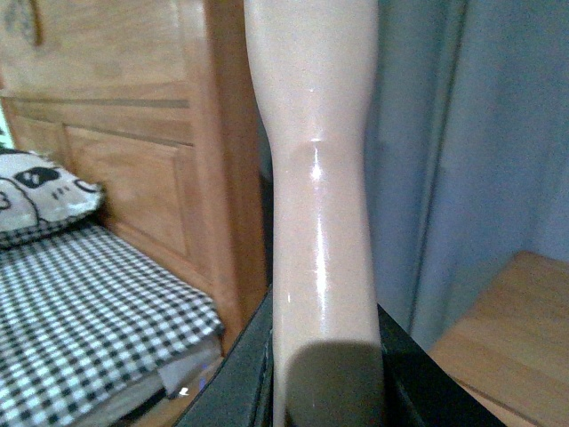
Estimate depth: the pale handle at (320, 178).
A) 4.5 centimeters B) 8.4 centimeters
B) 8.4 centimeters
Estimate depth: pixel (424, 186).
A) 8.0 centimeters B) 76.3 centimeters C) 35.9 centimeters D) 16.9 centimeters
B) 76.3 centimeters
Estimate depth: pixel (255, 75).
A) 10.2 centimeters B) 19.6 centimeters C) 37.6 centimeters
A) 10.2 centimeters
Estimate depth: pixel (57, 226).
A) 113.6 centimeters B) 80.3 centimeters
B) 80.3 centimeters
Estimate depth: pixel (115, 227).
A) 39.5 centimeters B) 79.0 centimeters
B) 79.0 centimeters
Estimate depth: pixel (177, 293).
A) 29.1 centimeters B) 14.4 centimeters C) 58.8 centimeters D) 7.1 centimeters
C) 58.8 centimeters
